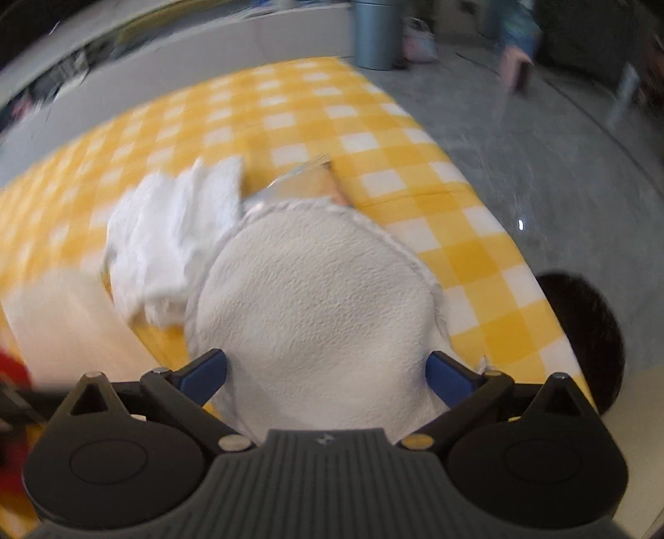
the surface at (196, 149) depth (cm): 25
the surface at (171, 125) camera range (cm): 28
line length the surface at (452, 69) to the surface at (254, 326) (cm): 166
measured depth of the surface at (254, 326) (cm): 11
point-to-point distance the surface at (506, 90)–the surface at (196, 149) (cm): 152
